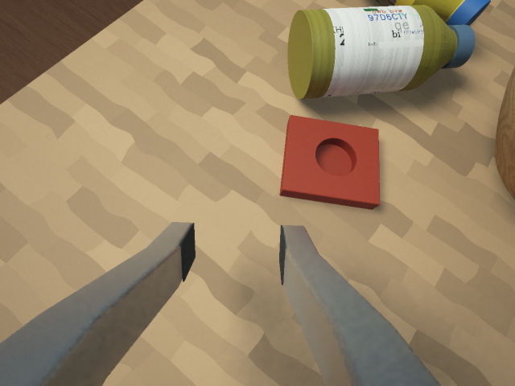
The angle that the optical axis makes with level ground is 69 deg.
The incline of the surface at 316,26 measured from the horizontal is 8 deg.
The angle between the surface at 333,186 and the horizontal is 0 deg.
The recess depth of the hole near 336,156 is 1 cm.
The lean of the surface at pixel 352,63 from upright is 34 deg.
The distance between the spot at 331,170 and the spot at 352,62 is 7 cm.
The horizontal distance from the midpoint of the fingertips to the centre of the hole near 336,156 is 10 cm.
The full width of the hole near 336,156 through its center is 3 cm.
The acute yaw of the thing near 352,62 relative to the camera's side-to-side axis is 10 deg.
